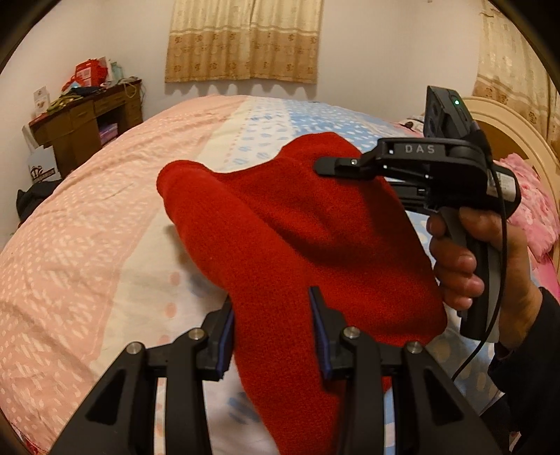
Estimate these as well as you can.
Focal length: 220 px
(1) Give me the range from the camera to the red knitted garment seen at [300, 231]. Measure in centimeters. Roughly is fine. Leave out the unit.
Solution: 16
(2) Looking at this photo, is the spot at pixel [261, 226] farther from the camera than the spot at pixel [227, 308]?
Solution: Yes
(3) From the camera, how far is the spot at pixel [209, 227] (centimeters)? Roughly is fine. Leave out the unit.
Solution: 13
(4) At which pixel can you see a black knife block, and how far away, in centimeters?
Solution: Black knife block not visible
